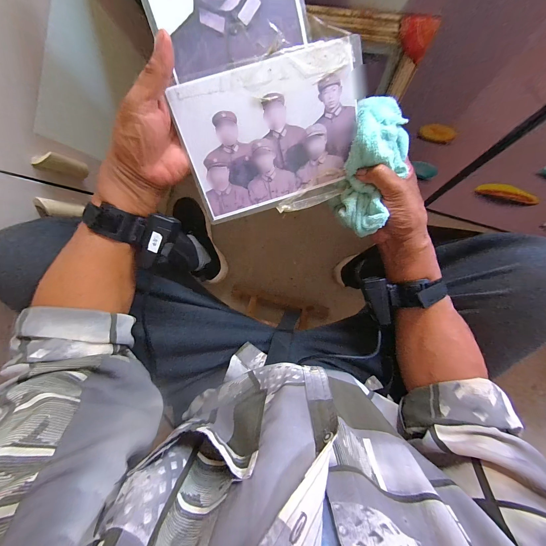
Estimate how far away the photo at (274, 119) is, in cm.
30.6
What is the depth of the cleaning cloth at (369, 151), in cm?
32.8
